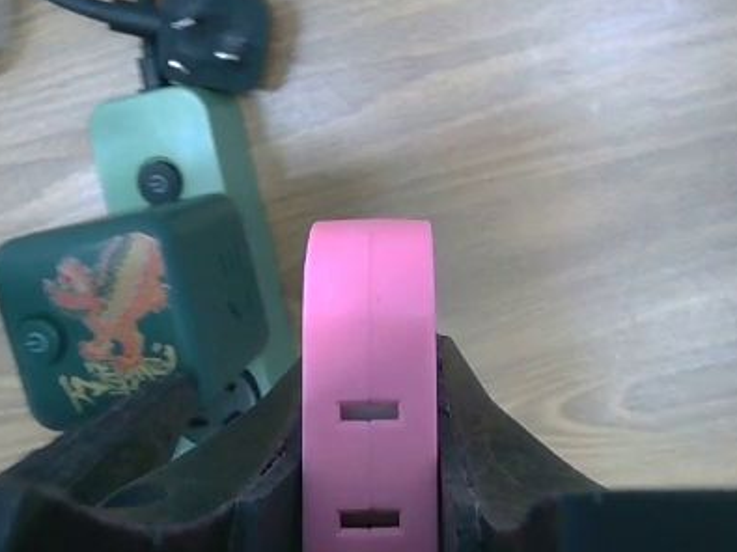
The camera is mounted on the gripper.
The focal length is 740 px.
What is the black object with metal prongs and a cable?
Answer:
It is an electrical plug.
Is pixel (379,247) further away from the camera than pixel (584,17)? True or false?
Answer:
false
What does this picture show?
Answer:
A dark gripper holds a pink object with rectangular slots above a wood-grain surface, beside a green power strip, a dark green box-shaped device and a black plug.
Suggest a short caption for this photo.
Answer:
Gripper holding a pink slotted object
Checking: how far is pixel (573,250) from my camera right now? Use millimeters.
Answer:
It's about 262 millimetres away.
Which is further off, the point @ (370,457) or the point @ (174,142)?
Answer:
The point @ (174,142) sits farther back.
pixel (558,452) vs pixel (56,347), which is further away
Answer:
My answer is pixel (558,452).
